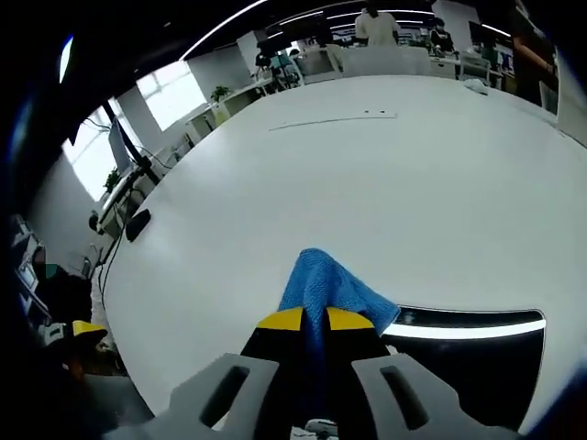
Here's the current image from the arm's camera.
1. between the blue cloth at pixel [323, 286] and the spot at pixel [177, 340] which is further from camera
the spot at pixel [177, 340]
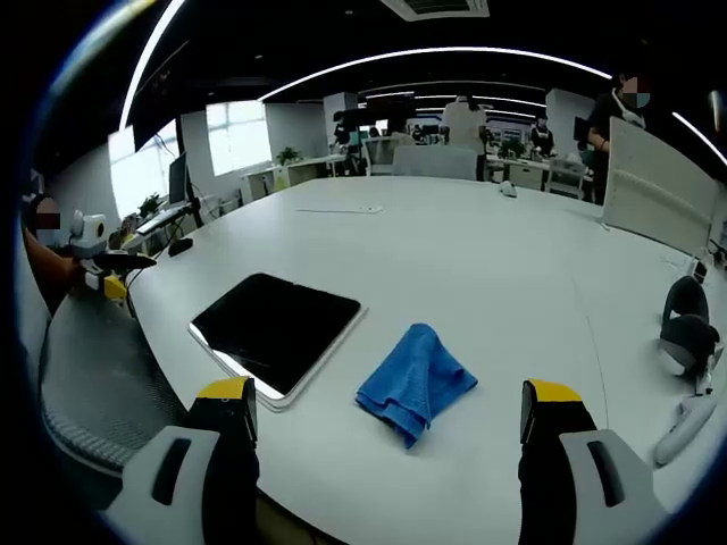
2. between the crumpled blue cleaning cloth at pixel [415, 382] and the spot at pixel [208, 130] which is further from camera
the spot at pixel [208, 130]
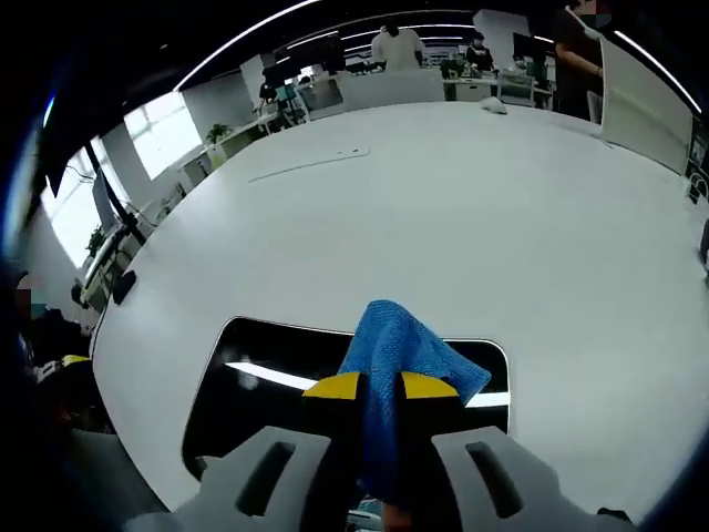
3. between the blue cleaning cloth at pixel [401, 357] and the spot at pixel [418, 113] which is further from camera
the spot at pixel [418, 113]
